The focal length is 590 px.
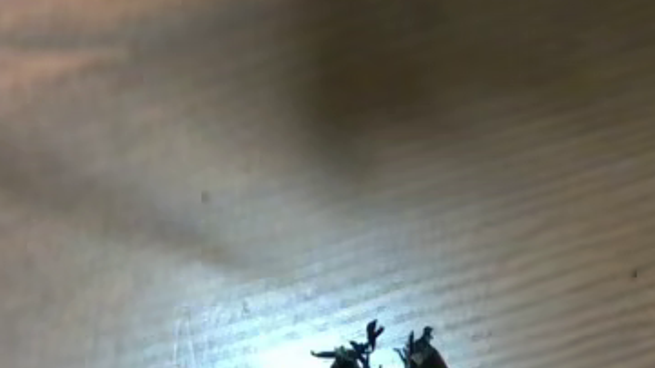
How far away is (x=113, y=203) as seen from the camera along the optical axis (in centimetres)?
17.5

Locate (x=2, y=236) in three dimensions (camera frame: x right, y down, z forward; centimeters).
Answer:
(-9.4, 1.5, 17.8)

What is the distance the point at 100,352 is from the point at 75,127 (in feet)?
0.219

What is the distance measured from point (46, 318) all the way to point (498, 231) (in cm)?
13.6

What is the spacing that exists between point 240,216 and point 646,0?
13.4 centimetres

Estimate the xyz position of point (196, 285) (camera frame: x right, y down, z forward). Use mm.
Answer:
(-38, 30, 176)

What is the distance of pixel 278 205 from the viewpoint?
174 millimetres

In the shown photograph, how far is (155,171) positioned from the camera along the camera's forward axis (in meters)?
0.174

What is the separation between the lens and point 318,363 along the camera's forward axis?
0.177 meters

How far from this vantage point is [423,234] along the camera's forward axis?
0.172m

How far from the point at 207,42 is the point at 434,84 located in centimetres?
6.6

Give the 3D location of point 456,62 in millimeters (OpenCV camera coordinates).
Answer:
(37, -35, 168)

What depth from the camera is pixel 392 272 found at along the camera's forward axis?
174 millimetres

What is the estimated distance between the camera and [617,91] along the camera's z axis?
16.7cm

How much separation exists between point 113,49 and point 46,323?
83 mm

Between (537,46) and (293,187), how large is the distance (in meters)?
0.082

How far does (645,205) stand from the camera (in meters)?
0.169

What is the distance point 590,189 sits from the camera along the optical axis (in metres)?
0.169
